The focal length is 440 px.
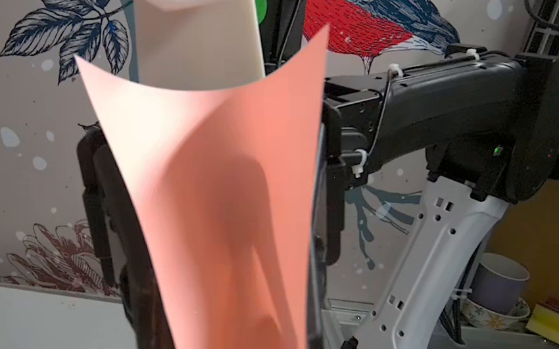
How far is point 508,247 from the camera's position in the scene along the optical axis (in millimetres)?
920

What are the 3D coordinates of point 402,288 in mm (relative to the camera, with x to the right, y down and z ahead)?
(123, 113, 487)

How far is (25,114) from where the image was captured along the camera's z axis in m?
0.669

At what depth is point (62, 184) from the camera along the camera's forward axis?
2.347 feet

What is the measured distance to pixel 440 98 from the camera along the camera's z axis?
35.7cm

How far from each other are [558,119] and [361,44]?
0.340 metres

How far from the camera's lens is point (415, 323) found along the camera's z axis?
482mm

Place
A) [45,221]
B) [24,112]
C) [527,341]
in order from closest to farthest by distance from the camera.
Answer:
[24,112] < [45,221] < [527,341]

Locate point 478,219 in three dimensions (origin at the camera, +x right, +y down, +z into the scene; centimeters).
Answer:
(18.0, 4.2, 45.7)

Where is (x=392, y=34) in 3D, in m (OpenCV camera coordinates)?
(0.160, -0.193, 0.724)

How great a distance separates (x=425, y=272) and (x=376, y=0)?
40.0cm

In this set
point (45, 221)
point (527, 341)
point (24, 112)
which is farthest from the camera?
point (527, 341)

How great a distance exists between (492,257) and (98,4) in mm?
796

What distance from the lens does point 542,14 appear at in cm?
72.5

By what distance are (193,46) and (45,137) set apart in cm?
64.8

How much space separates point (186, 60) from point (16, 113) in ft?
2.144

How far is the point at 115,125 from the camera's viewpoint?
10.5 cm

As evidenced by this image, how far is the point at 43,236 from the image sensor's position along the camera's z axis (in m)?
0.741

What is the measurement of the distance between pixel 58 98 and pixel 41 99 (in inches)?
1.15

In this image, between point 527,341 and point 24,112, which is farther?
point 527,341

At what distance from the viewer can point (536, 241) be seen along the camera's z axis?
0.927 metres

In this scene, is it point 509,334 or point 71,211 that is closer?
point 71,211
